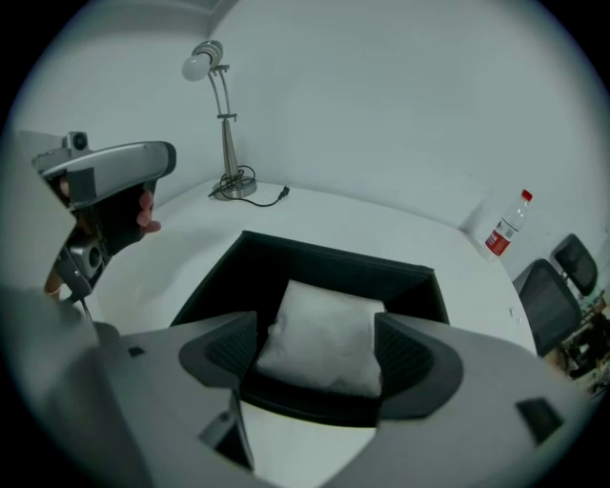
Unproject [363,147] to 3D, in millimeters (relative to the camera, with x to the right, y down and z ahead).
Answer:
(161, -276, 355)

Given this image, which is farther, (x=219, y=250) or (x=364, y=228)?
(x=364, y=228)

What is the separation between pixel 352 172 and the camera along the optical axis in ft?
1.352

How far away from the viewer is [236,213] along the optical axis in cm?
35.7

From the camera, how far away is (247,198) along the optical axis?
1.371 feet

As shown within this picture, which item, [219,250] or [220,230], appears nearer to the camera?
[219,250]

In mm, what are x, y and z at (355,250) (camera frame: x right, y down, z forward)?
(95, 14, 274)

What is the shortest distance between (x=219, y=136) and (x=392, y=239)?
0.818 meters

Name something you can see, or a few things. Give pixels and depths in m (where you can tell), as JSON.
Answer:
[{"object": "tissues", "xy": [324, 329]}, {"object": "box", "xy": [315, 261], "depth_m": 0.145}]

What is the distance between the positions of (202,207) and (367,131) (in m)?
0.534

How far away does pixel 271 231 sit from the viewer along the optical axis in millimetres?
307

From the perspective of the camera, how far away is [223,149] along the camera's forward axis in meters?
0.351

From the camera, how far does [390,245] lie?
287 millimetres

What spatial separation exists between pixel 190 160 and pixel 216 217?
0.408 meters

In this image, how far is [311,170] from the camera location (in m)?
0.458

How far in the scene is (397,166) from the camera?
34.6 cm

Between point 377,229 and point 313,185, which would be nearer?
point 377,229

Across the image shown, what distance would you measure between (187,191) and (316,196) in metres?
0.571
